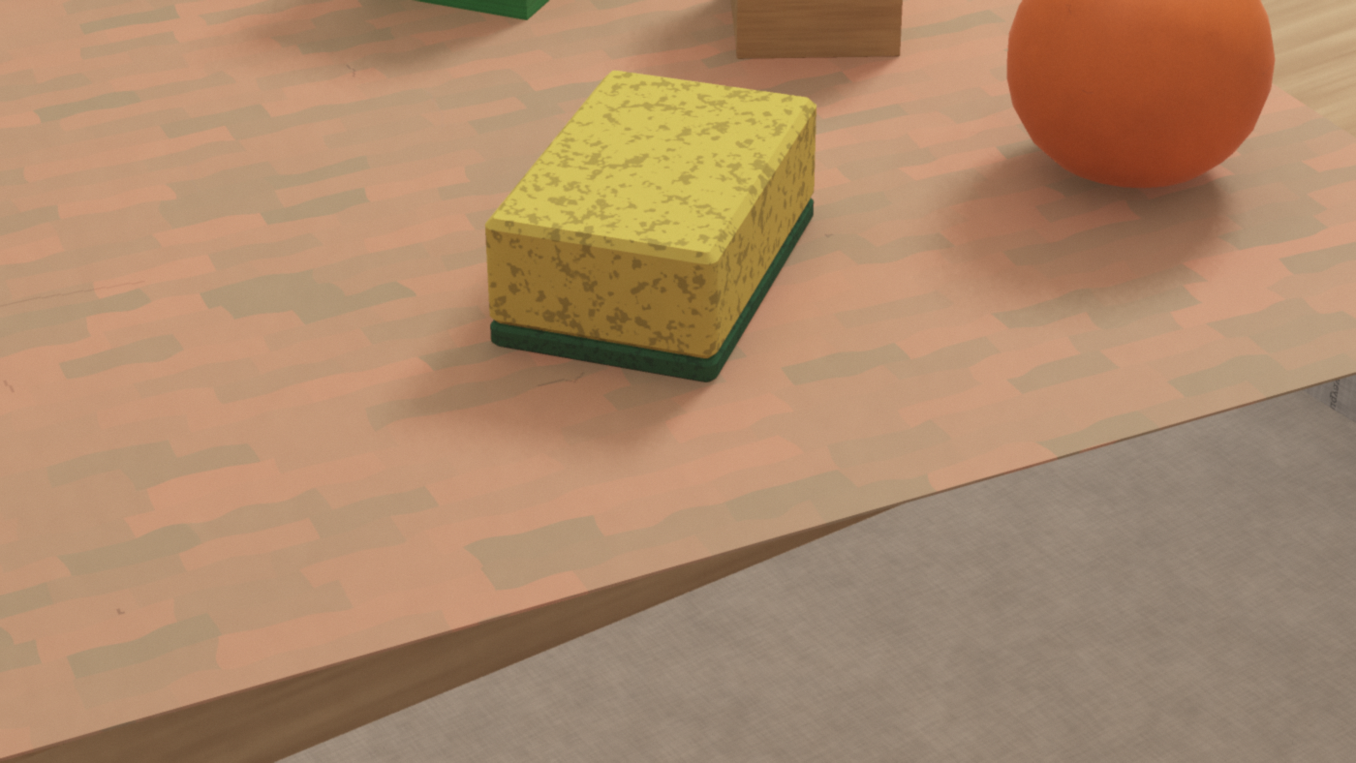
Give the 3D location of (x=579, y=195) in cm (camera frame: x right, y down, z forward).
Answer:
(-2.3, -4.4, 60.0)

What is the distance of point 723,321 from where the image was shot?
1.939 feet

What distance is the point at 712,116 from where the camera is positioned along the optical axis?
63.5cm

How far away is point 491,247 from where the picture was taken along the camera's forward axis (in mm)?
593

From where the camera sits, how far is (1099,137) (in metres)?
0.645

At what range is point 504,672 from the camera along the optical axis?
5.946 feet

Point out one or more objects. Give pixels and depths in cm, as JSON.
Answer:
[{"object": "sponge", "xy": [653, 225], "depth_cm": 58.8}]

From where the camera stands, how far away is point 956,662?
1.820m

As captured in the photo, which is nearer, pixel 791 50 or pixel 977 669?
pixel 791 50

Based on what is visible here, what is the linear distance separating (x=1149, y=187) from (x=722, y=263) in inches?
5.51

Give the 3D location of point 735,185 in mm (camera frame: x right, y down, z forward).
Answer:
(14, -47, 604)

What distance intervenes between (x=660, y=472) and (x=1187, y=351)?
0.135 meters

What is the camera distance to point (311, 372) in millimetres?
599

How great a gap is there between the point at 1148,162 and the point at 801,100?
9.0cm

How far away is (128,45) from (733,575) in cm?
119.9

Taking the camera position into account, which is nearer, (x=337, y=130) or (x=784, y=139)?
(x=784, y=139)

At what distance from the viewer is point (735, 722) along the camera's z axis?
1765 mm
